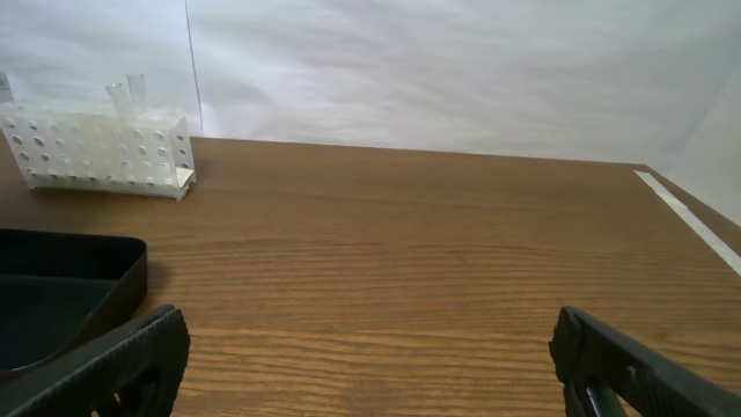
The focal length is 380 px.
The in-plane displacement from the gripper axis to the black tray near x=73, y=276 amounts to 0.268 m left and 0.136 m down.
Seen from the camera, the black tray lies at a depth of 0.336 m.
